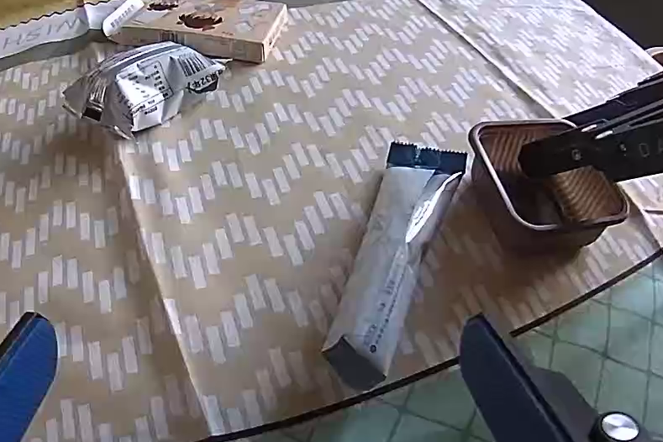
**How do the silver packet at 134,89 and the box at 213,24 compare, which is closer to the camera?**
silver packet

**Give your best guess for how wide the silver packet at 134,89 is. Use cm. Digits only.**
4.6

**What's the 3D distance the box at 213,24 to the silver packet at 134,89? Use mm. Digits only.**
90

